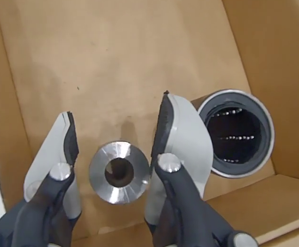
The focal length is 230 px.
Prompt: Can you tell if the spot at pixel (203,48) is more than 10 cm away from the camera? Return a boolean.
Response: true

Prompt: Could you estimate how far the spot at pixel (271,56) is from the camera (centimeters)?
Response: 19.3 cm from the camera.

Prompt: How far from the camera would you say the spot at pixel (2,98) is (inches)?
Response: 5.5 in, roughly.

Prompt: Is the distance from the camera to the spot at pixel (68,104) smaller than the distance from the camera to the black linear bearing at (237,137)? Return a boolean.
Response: false

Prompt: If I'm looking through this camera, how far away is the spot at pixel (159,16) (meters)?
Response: It's about 0.205 m away.

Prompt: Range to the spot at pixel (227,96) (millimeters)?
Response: 140 mm or so.

